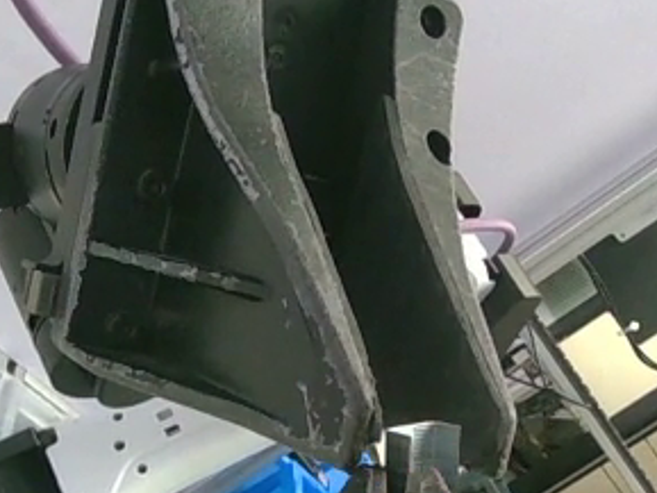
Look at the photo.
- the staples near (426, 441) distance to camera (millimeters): 149
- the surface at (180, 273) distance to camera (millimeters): 182
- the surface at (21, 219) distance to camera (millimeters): 331
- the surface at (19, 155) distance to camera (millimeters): 290
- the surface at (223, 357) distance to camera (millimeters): 170
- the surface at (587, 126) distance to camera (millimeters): 798
